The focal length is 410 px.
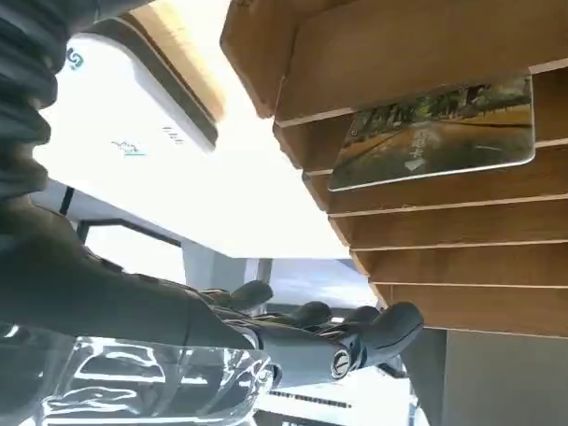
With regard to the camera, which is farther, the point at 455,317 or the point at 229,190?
the point at 229,190

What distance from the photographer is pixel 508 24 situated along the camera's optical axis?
106mm

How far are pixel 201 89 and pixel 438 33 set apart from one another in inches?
7.36

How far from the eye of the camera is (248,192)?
44.4 cm

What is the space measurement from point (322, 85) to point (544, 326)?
144 millimetres

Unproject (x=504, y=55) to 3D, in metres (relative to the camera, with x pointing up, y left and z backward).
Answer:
(0.042, -0.059, -0.103)

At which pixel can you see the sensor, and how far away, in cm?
(133, 126), 28.3 cm

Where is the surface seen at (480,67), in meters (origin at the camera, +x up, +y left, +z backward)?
(0.040, -0.054, -0.106)

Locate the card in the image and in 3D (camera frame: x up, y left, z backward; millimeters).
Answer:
[433, 130], at (22, -40, -104)

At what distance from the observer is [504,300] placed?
18.4cm

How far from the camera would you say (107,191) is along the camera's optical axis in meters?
0.501

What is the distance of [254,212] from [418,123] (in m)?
0.408

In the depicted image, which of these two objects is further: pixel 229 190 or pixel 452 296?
pixel 229 190

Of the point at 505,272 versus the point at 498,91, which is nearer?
the point at 498,91

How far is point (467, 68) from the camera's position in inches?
4.28

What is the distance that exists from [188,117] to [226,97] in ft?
0.096

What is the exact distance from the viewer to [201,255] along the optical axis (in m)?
1.616

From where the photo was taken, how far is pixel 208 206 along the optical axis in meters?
0.511

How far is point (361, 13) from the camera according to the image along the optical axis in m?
0.143
